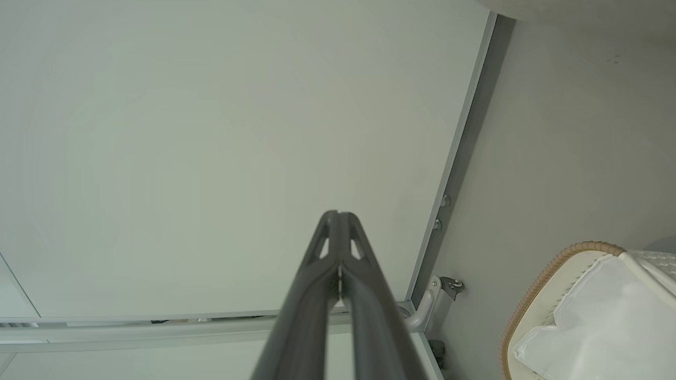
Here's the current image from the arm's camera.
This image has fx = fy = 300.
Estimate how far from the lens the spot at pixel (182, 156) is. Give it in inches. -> Approx. 26.6 inches
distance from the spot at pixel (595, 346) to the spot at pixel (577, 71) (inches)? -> Approx. 17.4 inches
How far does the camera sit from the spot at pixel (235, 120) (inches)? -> Approx. 25.9 inches
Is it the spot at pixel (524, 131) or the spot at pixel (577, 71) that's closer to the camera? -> The spot at pixel (577, 71)
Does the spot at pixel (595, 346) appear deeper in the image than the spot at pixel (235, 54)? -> No
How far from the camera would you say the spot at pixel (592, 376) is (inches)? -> Approx. 16.6 inches
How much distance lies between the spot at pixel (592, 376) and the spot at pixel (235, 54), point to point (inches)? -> Approx. 31.7 inches
